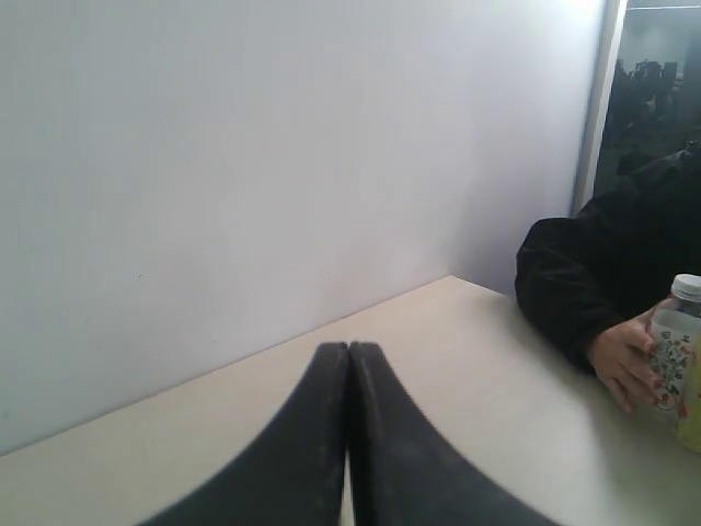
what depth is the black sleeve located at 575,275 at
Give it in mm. Looks like 815 mm.
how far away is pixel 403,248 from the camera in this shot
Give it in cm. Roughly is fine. Maybe 99 cm.
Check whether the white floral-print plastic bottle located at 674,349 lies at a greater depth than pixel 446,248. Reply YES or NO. NO
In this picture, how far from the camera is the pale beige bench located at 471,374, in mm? The depth is 759 mm.
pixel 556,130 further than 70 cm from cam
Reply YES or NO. YES
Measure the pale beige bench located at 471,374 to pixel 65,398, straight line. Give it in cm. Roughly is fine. 52 cm or so.
